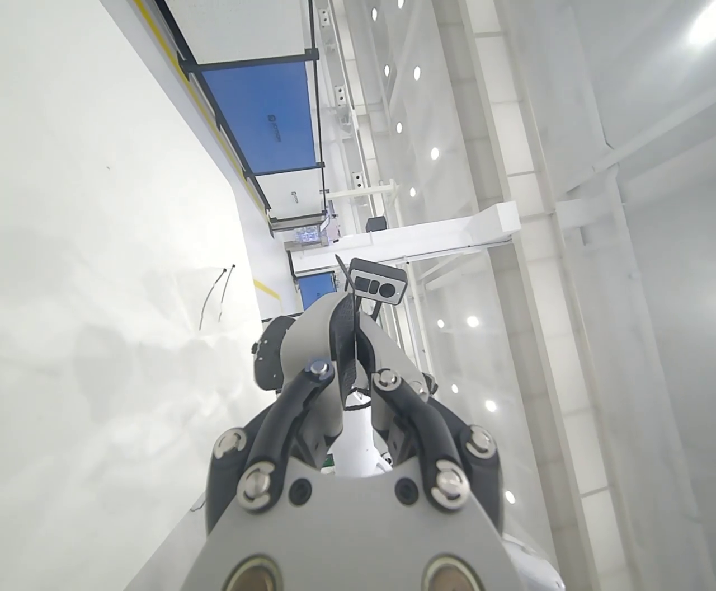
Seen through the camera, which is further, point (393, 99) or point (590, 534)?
point (393, 99)

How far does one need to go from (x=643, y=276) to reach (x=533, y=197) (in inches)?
63.73

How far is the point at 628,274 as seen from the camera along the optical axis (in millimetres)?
2846

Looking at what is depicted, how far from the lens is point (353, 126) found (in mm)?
5402

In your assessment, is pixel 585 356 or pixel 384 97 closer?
pixel 585 356

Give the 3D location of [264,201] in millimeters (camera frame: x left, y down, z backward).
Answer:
(1262, -1553, -3526)

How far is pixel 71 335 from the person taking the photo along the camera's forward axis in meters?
0.187

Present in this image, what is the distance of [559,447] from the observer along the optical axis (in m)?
3.532

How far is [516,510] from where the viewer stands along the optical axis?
13.811 feet

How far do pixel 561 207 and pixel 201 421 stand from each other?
4.575m

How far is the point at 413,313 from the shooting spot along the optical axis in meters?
5.811

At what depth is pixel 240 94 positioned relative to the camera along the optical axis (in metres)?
2.062

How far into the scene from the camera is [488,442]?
7.1 centimetres

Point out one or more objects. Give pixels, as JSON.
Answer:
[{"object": "zip tie", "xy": [348, 277]}]

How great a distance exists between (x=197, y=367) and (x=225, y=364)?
82 mm

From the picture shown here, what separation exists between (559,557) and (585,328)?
136.75 inches

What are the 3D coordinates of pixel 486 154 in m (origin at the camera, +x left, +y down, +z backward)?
(-2.123, -2.521, -4.003)

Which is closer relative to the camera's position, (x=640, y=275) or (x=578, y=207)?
(x=640, y=275)
